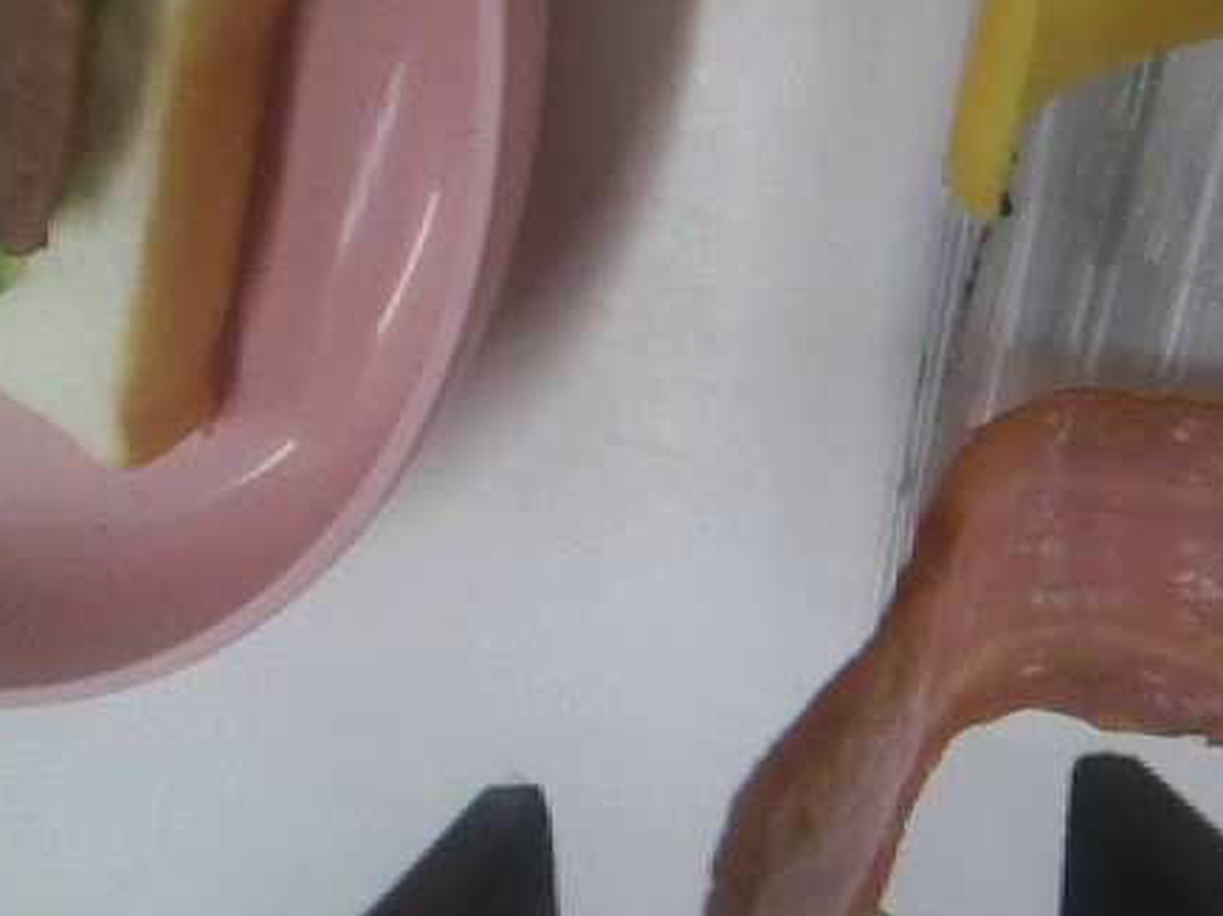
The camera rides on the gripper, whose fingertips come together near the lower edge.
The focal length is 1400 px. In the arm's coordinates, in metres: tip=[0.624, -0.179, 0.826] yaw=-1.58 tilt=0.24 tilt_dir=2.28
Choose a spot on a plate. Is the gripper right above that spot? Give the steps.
Plate: at (46, 573)
Going straight down, the gripper lands at: (786, 871)
Error right in the picture ≈ -0.121 m
Error up in the picture ≈ -0.027 m, ignoring height (the point only appears above the landing spot because of the viewpoint)
Picture right, in the arm's axes = (cos(yaw), sin(yaw)) = (cos(-1.58), sin(-1.58)) = (-0.009, -1.000)
Picture up, in the arm's axes = (-sin(yaw), cos(yaw)) = (1.000, -0.009)
Move = error right · picture right + error up · picture up = -0.121 · (-0.009, -1.000) + (-0.027) · (1.000, -0.009) = (-0.026, 0.121) m
Target = tip + move = (0.624, -0.179) + (-0.026, 0.121) = (0.598, -0.058) m
Length of the move = √((-0.026)² + 0.121²) = 0.124 m
Lined up (within 0.02 m)? 0.124 ≥ 0.02, so no
